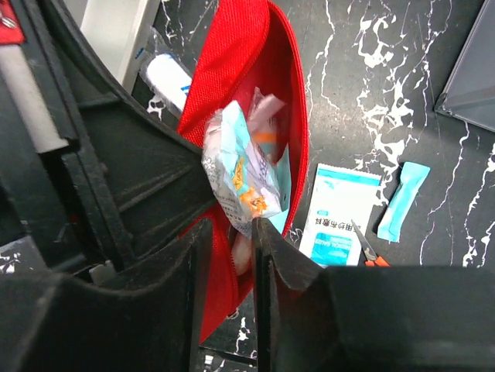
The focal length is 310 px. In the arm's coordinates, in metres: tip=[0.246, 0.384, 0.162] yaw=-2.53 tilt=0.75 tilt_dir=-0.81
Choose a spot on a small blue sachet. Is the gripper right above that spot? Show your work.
Small blue sachet: at (403, 198)
Spot straight below the gripper: (231, 223)
Offset right in the picture ≈ 0.136 m
Offset up in the picture ≈ -0.008 m, after correcting for the viewing angle (in raw pixels, the point is above the landing spot)
Picture right, in the arm's axes = (cos(yaw), sin(yaw)) = (cos(-2.53), sin(-2.53)) = (-0.819, -0.574)
Picture up, in the arm's axes = (-sin(yaw), cos(yaw)) = (0.574, -0.819)
Move = offset right * picture right + offset up * picture up = 0.136 * (-0.819, -0.574) + (-0.008) * (0.574, -0.819) = (-0.116, -0.072) m
Target = tip + move = (0.246, 0.384) + (-0.116, -0.072) = (0.130, 0.312) m
Length of the move = sqrt((-0.116)^2 + (-0.072)^2) = 0.137 m
Lined up (within 0.02 m)? 0.137 >= 0.02, so no
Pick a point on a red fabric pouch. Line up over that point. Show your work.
Red fabric pouch: at (232, 62)
Spot straight below the gripper: (231, 223)
Offset right in the picture ≈ 0.000 m
Offset up in the picture ≈ 0.076 m
Picture right, in the arm's axes = (cos(yaw), sin(yaw)) = (cos(-2.53), sin(-2.53)) = (-0.819, -0.574)
Picture up, in the arm's axes = (-sin(yaw), cos(yaw)) = (0.574, -0.819)
Move = offset right * picture right + offset up * picture up = 0.000 * (-0.819, -0.574) + 0.076 * (0.574, -0.819) = (0.044, -0.062) m
Target = tip + move = (0.246, 0.384) + (0.044, -0.062) = (0.290, 0.322) m
Length of the move = sqrt(0.044^2 + (-0.062)^2) = 0.076 m
Lined up to begin with (within 0.02 m)? 0.076 >= 0.02, so no
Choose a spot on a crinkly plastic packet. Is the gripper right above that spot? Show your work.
Crinkly plastic packet: at (237, 170)
Spot straight below the gripper: (231, 223)
Offset right in the picture ≈ 0.004 m
Offset up in the picture ≈ 0.027 m
Picture right, in the arm's axes = (cos(yaw), sin(yaw)) = (cos(-2.53), sin(-2.53)) = (-0.819, -0.574)
Picture up, in the arm's axes = (-sin(yaw), cos(yaw)) = (0.574, -0.819)
Move = offset right * picture right + offset up * picture up = 0.004 * (-0.819, -0.574) + 0.027 * (0.574, -0.819) = (0.012, -0.024) m
Target = tip + move = (0.246, 0.384) + (0.012, -0.024) = (0.258, 0.360) m
Length of the move = sqrt(0.012^2 + (-0.024)^2) = 0.027 m
Lined up (within 0.02 m)? 0.027 >= 0.02, so no
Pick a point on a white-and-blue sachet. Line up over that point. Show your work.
White-and-blue sachet: at (341, 214)
Spot straight below the gripper: (231, 223)
Offset right in the picture ≈ 0.081 m
Offset up in the picture ≈ -0.025 m, after correcting for the viewing angle (in raw pixels, the point is above the landing spot)
Picture right, in the arm's axes = (cos(yaw), sin(yaw)) = (cos(-2.53), sin(-2.53)) = (-0.819, -0.574)
Picture up, in the arm's axes = (-sin(yaw), cos(yaw)) = (0.574, -0.819)
Move = offset right * picture right + offset up * picture up = 0.081 * (-0.819, -0.574) + (-0.025) * (0.574, -0.819) = (-0.081, -0.026) m
Target = tip + move = (0.246, 0.384) + (-0.081, -0.026) = (0.165, 0.358) m
Length of the move = sqrt((-0.081)^2 + (-0.026)^2) = 0.085 m
Lined up to begin with (within 0.02 m)? 0.085 >= 0.02, so no
